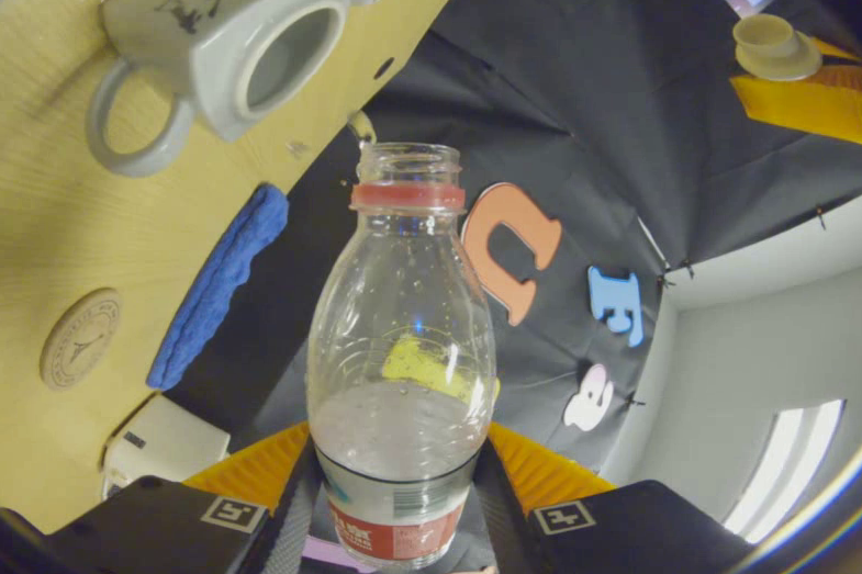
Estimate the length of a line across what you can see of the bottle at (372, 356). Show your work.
Real size: about 5.6 cm
Edge pixels: (308, 356), (493, 356)
Apparent size = 493 - 308 = 185 px
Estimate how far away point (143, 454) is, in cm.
30.5
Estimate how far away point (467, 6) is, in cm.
60.9
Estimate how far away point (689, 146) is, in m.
0.871
